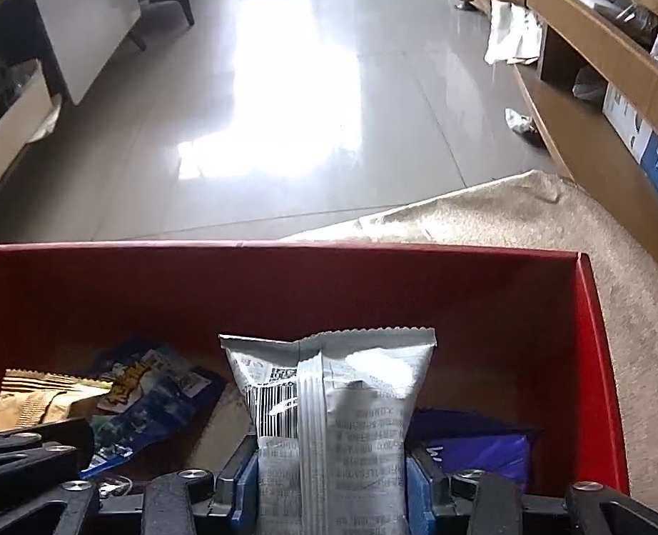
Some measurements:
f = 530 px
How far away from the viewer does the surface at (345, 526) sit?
10.8 cm.

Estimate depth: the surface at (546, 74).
74.4 cm.

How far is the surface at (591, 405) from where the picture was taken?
15.5 cm.

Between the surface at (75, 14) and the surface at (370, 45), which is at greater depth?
The surface at (370, 45).

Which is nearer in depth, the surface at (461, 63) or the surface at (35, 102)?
The surface at (35, 102).

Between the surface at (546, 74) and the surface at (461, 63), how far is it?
39.3 cm.

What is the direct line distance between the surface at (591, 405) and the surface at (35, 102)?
93.1 cm.

